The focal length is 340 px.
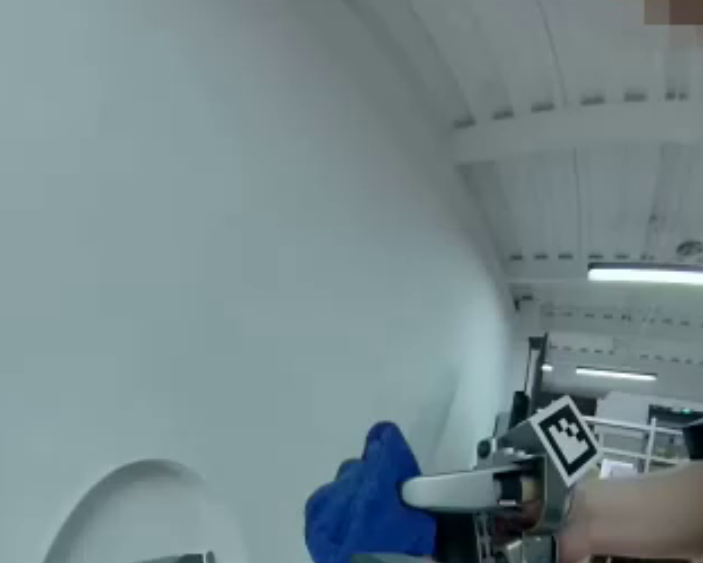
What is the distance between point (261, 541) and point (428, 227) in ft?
4.034

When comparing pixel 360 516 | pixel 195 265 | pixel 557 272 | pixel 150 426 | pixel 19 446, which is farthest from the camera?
pixel 557 272

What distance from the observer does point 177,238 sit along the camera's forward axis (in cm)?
52.4

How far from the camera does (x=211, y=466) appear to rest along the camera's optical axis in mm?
481

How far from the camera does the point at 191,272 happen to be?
0.534 meters

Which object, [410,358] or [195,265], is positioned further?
[410,358]

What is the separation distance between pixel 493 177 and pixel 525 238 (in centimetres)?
58.8

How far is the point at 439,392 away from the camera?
131.8cm

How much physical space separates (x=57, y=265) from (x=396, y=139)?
1192mm

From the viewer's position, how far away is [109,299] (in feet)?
1.351

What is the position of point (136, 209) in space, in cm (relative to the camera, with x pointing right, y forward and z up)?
(-31.8, 47.5, 12.9)

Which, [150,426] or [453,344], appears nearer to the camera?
[150,426]

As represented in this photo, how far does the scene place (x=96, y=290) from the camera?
0.398 m

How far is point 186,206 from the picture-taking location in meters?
0.551

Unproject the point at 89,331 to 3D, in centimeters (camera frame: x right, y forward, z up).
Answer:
(-35.1, 37.7, -4.7)

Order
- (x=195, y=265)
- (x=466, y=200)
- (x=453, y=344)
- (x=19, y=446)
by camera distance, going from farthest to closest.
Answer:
(x=466, y=200) > (x=453, y=344) > (x=195, y=265) > (x=19, y=446)

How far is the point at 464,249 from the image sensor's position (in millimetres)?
1739

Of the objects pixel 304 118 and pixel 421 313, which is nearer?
pixel 304 118

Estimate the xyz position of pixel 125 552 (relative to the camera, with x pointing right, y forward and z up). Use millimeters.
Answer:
(-320, 313, -377)

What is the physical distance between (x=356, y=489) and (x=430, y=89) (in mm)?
1847

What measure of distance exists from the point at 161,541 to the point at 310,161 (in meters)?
0.863

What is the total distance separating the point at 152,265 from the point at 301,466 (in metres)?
0.513

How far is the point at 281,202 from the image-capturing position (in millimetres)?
743
